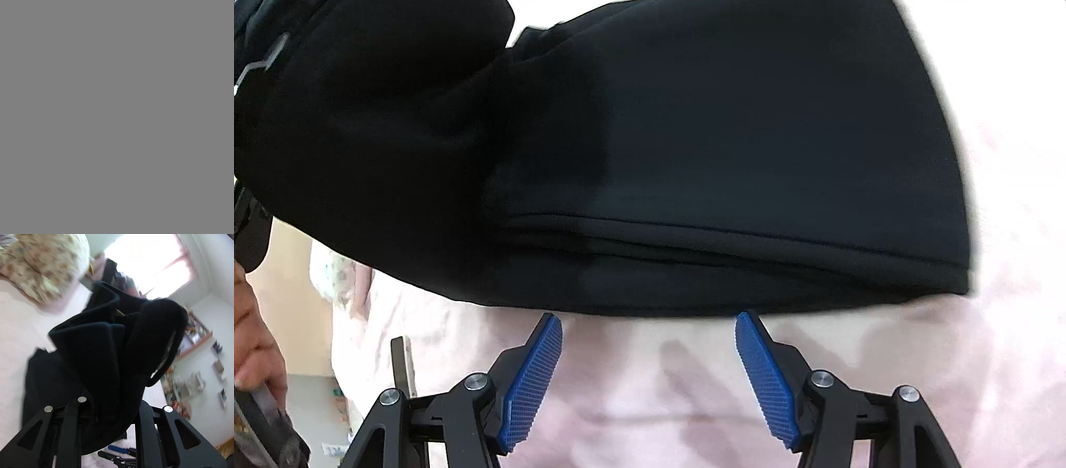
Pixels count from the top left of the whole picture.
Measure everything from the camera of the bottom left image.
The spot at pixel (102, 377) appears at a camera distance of 0.061 m.
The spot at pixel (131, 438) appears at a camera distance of 0.341 m.
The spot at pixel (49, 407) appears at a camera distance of 0.063 m.
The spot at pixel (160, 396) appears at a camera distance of 0.882 m.
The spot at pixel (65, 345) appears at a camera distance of 0.053 m.
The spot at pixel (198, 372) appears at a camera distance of 1.875 m.
